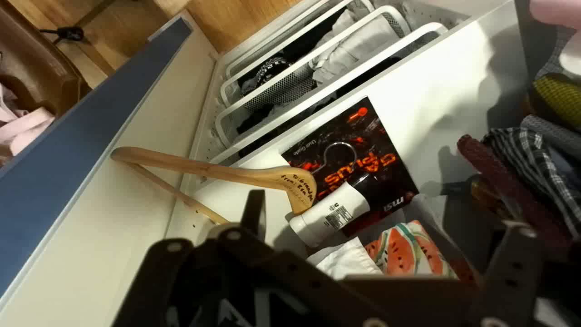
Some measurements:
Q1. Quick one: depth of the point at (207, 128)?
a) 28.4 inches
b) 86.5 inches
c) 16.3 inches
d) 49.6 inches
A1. a) 28.4 inches

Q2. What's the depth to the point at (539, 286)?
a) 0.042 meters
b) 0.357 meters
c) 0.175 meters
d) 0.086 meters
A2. d) 0.086 meters

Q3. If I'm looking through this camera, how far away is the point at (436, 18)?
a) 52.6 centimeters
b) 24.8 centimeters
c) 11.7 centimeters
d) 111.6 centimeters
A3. a) 52.6 centimeters

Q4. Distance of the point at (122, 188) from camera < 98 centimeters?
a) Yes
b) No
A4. a) Yes

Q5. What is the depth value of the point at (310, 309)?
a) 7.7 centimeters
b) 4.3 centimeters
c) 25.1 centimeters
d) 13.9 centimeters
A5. a) 7.7 centimeters

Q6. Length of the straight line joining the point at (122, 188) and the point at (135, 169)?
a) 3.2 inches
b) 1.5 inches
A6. b) 1.5 inches

